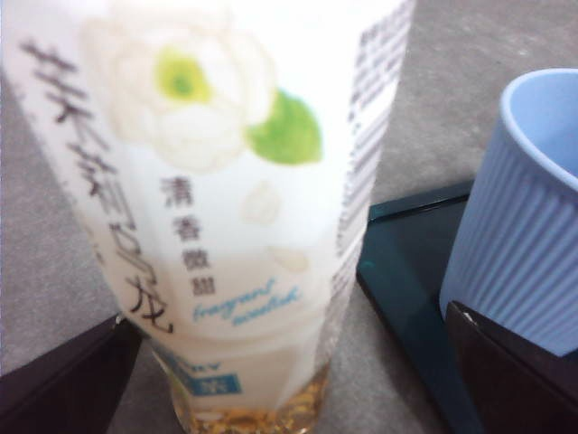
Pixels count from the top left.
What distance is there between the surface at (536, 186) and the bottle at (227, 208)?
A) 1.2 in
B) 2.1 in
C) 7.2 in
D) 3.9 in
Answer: D) 3.9 in
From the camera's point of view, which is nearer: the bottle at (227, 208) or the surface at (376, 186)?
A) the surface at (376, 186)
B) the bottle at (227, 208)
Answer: B) the bottle at (227, 208)
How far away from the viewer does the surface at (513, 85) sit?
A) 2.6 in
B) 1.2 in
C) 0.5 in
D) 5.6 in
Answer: D) 5.6 in
